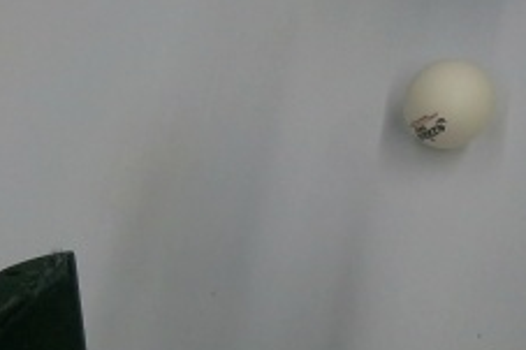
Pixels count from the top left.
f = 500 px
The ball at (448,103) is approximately 4 centimeters in width.
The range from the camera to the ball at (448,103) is 22 centimeters.
